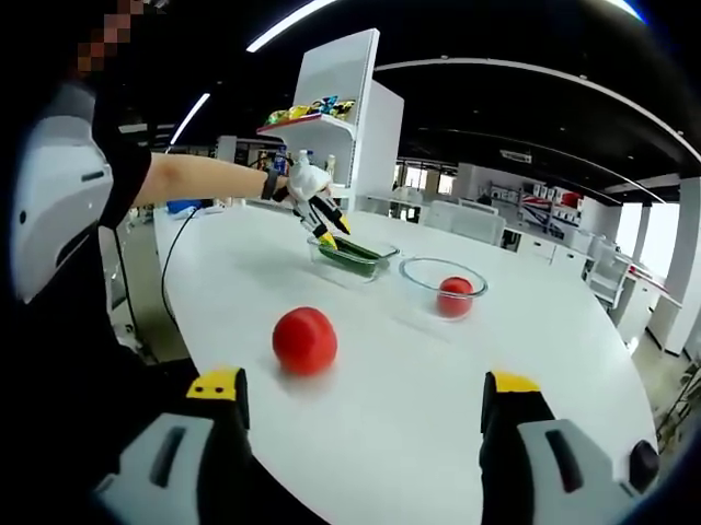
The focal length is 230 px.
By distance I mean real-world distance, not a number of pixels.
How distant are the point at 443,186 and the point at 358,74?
5.799m

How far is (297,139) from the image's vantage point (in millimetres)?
1436

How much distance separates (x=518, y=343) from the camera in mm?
319

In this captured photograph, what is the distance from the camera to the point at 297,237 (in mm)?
755

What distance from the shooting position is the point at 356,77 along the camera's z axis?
3.694 feet

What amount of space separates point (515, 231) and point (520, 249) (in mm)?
213

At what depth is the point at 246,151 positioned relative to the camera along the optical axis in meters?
5.966

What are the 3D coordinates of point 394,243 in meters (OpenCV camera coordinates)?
(0.105, -0.070, 0.825)

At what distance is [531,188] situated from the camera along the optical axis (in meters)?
5.517

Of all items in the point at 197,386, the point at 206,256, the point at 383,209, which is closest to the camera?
the point at 197,386

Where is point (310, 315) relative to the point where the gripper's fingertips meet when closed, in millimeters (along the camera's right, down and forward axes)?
(-71, 2, 116)

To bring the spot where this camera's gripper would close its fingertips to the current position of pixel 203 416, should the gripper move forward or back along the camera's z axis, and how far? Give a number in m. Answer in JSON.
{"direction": "back", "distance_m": 0.074}

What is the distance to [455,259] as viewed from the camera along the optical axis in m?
0.723

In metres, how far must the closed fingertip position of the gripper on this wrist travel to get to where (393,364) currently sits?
0.166

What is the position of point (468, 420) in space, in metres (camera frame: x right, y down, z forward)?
(0.111, 0.171, 0.189)

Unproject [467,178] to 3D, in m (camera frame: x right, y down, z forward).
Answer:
(3.056, -2.537, 6.164)

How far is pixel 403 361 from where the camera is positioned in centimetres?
28.0

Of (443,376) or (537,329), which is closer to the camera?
(443,376)

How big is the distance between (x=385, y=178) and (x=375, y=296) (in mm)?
3419

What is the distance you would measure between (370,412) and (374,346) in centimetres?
11.2

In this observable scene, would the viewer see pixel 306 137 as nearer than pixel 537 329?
No

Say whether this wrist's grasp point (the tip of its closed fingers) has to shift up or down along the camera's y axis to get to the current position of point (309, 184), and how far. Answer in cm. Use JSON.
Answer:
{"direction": "up", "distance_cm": 20.9}

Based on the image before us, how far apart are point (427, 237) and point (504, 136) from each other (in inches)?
185.75

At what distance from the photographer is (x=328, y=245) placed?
513 mm

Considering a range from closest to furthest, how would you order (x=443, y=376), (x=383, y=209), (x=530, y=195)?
1. (x=443, y=376)
2. (x=383, y=209)
3. (x=530, y=195)

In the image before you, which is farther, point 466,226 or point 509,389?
point 466,226

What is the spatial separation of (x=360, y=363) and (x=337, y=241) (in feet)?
1.214
